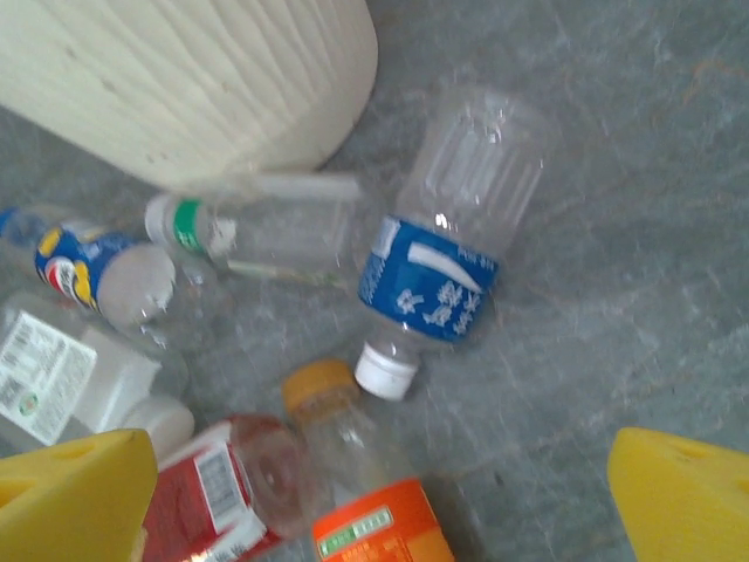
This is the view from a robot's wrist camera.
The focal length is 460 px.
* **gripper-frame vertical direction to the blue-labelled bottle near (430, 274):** down
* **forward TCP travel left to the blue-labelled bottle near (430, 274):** 0.126 m
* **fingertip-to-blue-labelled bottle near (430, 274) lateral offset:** 0.023 m to the right
